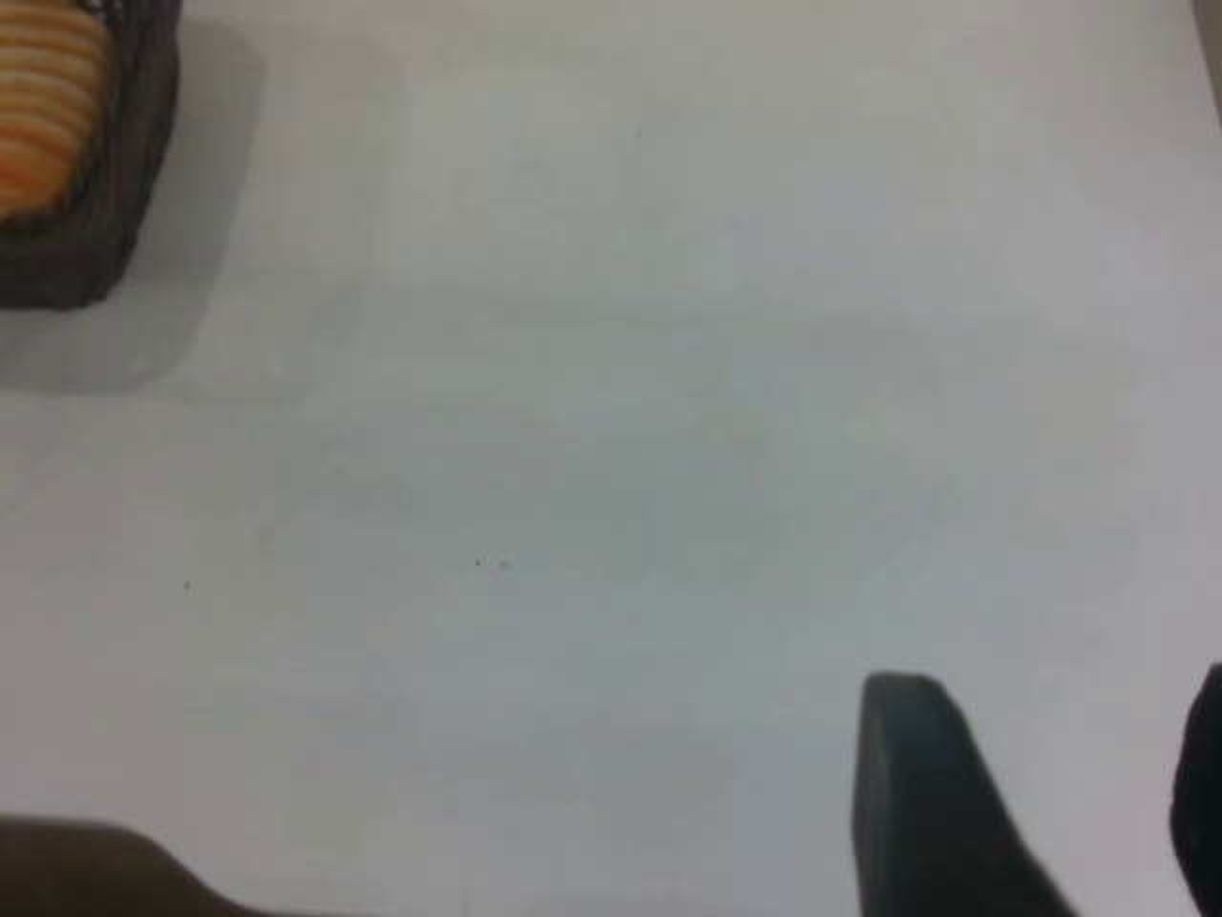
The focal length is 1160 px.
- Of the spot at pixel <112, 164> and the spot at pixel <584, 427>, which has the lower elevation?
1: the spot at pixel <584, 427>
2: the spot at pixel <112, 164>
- 1
